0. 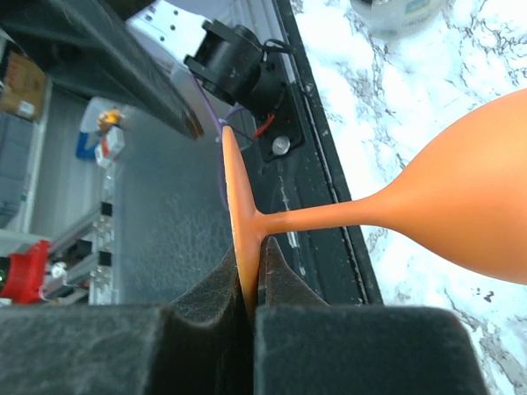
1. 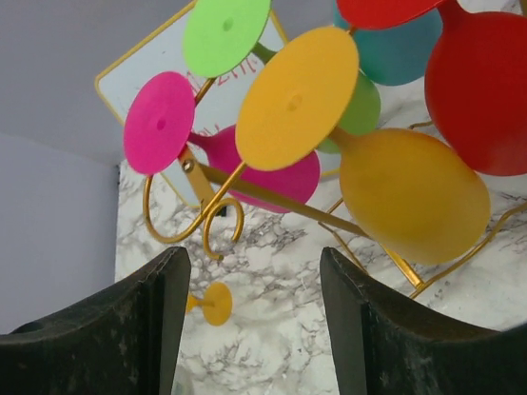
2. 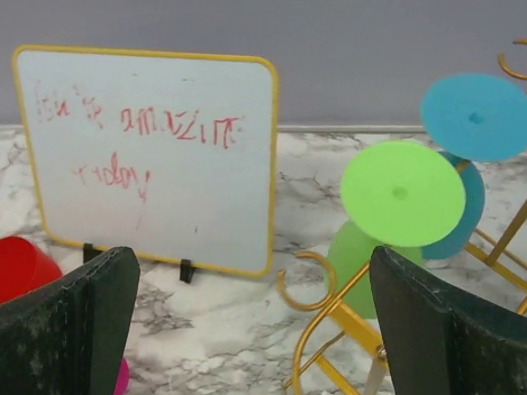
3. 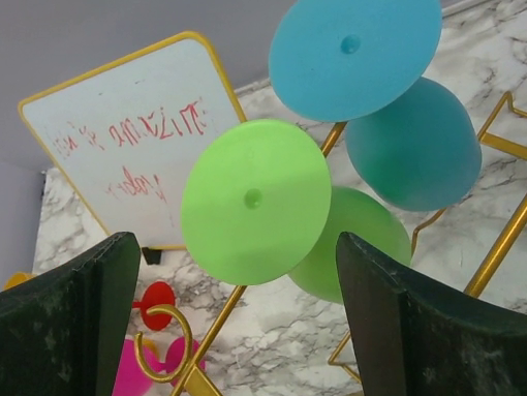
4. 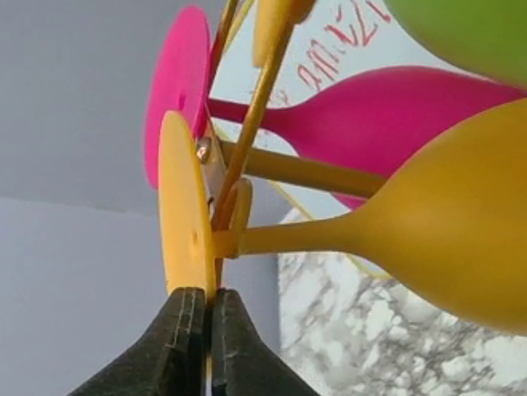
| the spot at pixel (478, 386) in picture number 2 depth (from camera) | 7.0 cm |
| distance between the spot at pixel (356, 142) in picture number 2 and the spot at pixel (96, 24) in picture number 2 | 41.9 cm |
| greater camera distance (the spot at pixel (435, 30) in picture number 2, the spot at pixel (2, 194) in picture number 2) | the spot at pixel (2, 194) in picture number 2 |
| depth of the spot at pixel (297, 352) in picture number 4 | 89.0 cm |
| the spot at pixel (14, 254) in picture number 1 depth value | 78.8 cm |
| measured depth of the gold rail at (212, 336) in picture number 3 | 18.5 cm |
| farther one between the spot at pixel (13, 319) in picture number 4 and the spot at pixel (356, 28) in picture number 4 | the spot at pixel (13, 319) in picture number 4 |
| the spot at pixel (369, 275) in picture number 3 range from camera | 10.7 cm |
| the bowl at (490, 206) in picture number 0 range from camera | 10.4 cm |
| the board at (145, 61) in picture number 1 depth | 54.3 cm |
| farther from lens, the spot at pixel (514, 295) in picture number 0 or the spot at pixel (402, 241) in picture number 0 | the spot at pixel (402, 241) in picture number 0 |
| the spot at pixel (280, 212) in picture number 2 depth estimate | 66.1 cm |
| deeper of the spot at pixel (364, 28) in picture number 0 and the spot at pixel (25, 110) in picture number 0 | the spot at pixel (25, 110) in picture number 0 |
